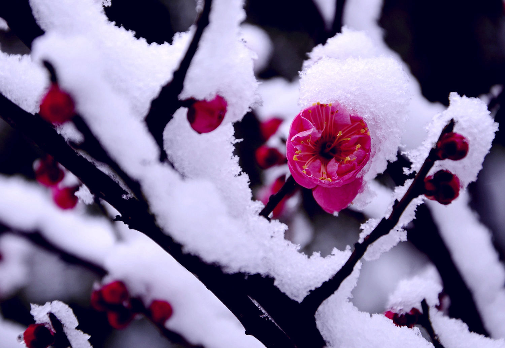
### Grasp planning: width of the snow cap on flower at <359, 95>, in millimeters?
33 mm

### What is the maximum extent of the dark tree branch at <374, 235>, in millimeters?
51 mm

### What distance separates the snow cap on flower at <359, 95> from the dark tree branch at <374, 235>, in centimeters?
3.5 cm

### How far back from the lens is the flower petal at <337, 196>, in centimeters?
9.3 cm

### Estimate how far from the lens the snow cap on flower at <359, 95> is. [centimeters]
9.3 cm

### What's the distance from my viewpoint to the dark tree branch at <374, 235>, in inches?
3.2 in

